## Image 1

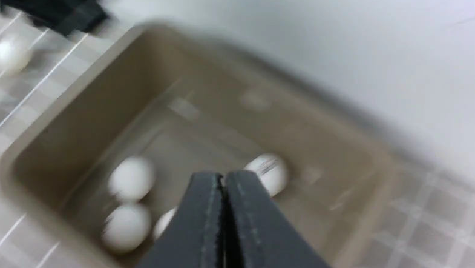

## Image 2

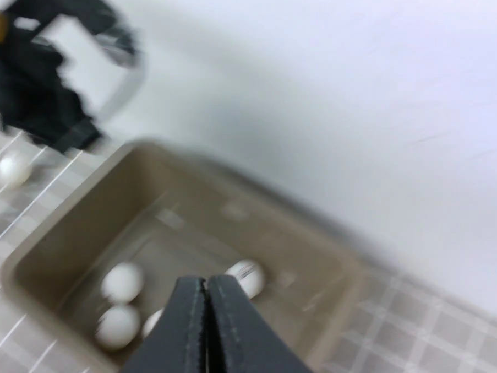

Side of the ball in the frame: left.
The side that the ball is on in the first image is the left.
